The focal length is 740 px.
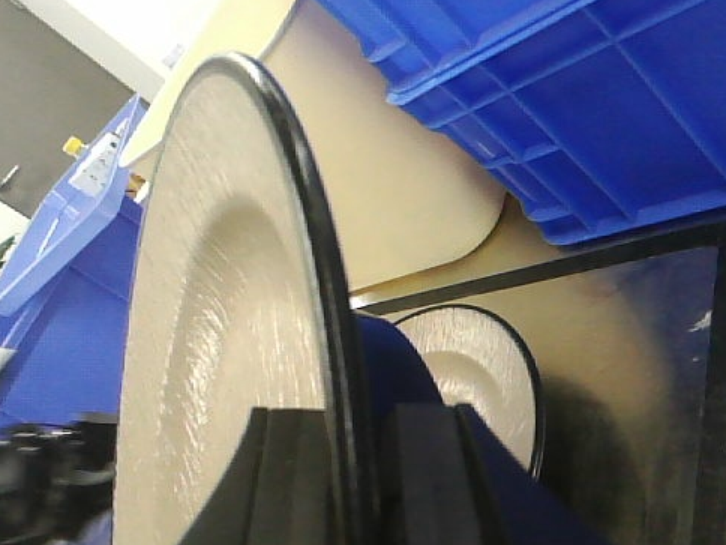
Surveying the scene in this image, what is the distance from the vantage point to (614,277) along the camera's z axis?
470mm

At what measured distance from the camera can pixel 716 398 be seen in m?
0.37

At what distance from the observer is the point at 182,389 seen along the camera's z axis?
0.828 feet

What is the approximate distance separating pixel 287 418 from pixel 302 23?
0.40 m

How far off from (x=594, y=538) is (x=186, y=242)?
0.17 m

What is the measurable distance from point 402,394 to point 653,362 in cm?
30.1

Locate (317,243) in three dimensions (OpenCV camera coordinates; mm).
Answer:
(-6, -4, 102)

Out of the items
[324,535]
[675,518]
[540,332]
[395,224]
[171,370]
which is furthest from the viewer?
[395,224]

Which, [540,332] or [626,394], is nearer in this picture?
[626,394]

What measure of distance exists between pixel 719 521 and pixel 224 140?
0.28m

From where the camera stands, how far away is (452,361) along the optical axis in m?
0.46

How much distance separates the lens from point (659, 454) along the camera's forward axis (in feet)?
1.23

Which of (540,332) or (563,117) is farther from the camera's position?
(540,332)

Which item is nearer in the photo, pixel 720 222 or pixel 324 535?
pixel 324 535

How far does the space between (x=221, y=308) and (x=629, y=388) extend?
10.54 inches

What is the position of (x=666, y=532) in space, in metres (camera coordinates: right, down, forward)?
(0.141, 0.120, 0.349)

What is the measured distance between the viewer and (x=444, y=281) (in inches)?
23.77

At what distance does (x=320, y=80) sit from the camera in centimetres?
48.8

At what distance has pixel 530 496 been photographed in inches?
3.65

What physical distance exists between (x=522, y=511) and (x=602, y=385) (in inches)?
14.13

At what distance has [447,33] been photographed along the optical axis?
40.7 cm

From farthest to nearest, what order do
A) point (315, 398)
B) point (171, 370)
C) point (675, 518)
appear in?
point (675, 518) > point (171, 370) > point (315, 398)

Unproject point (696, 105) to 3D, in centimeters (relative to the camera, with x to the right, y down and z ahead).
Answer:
(17.3, -8.7, 38.6)
